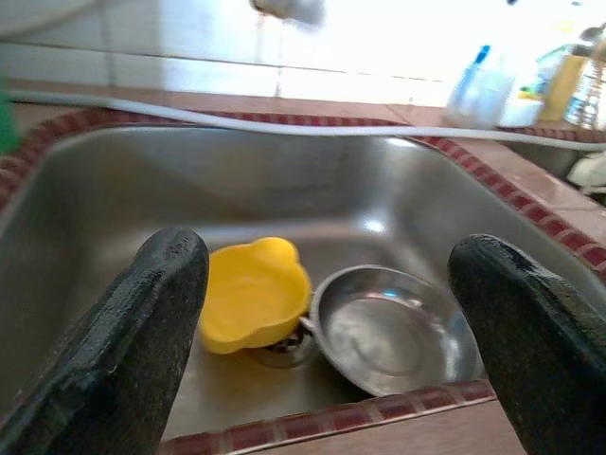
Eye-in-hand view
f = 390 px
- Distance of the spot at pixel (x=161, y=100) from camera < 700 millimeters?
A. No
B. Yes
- B.
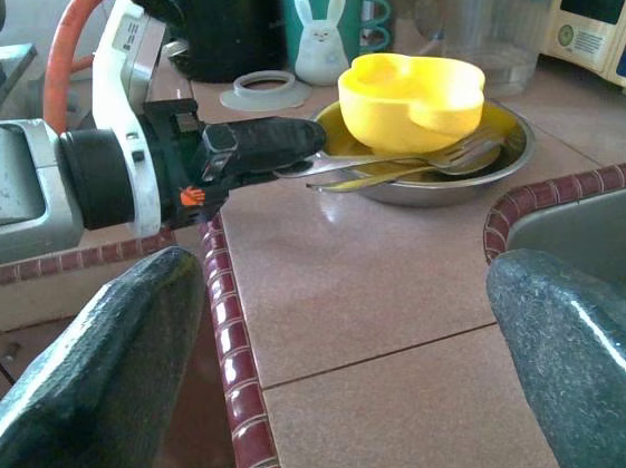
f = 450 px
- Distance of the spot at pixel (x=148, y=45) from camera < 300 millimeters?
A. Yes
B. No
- A.
